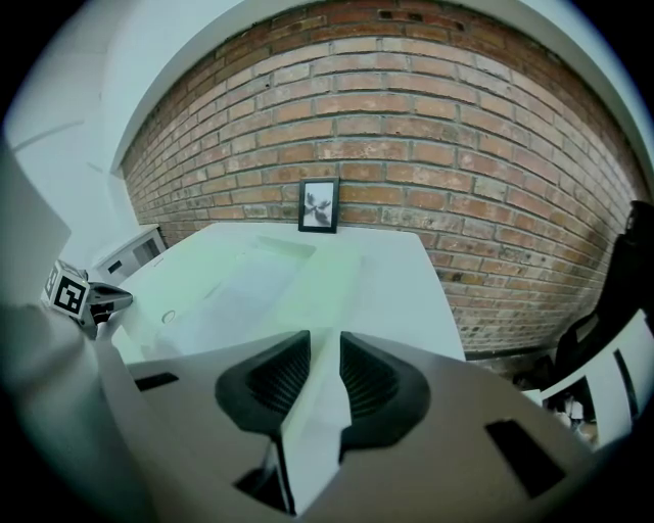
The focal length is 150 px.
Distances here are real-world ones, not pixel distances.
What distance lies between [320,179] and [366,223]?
7.08 inches

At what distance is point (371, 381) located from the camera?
0.235 ft

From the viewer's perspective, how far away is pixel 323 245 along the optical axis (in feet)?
1.19

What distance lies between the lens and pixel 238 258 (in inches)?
12.93

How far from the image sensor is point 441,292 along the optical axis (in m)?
0.21

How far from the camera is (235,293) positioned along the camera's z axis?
0.24m

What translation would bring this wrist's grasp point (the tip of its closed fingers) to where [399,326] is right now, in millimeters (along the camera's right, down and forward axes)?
(98, 33, 71)

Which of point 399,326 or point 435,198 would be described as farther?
point 435,198

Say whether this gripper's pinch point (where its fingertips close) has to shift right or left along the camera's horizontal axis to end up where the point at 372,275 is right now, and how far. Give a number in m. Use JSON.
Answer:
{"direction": "right", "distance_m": 0.086}

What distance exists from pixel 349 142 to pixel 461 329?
863 millimetres

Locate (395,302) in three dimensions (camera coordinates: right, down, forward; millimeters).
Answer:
(99, 64, 210)

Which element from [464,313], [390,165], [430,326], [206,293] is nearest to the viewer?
[430,326]

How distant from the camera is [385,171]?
350 mm

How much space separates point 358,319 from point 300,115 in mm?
490

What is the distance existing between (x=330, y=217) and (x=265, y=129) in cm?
33.6

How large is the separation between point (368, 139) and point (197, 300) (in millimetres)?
504

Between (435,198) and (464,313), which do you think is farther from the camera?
(464,313)

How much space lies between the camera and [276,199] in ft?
1.56

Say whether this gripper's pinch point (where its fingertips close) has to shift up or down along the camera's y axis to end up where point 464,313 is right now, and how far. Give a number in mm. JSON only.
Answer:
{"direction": "down", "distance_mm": 172}

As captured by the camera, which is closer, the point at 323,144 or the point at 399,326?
the point at 399,326

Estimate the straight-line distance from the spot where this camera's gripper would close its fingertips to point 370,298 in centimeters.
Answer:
13.3

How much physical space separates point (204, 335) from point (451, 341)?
0.32 metres

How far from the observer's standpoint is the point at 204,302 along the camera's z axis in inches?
8.53

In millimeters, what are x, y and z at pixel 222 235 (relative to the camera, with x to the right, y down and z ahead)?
(-359, -79, 464)

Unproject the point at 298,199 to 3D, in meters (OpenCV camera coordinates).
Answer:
(-0.089, -0.183, 0.456)

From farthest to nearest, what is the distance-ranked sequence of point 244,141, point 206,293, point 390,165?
point 244,141, point 390,165, point 206,293

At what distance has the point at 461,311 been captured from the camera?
496 mm
